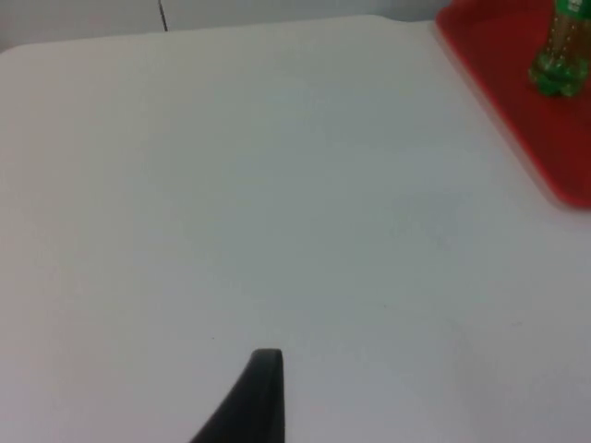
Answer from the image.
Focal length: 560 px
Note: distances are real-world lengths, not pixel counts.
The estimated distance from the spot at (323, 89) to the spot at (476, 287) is 29.3 cm.
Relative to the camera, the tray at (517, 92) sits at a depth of 62.0 cm.
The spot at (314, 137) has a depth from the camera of 58.1 cm.
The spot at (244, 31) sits 71.2 cm from the camera.
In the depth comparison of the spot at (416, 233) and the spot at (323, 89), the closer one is the spot at (416, 233).
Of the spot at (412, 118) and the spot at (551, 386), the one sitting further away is the spot at (412, 118).
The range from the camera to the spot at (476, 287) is 46.1 cm.
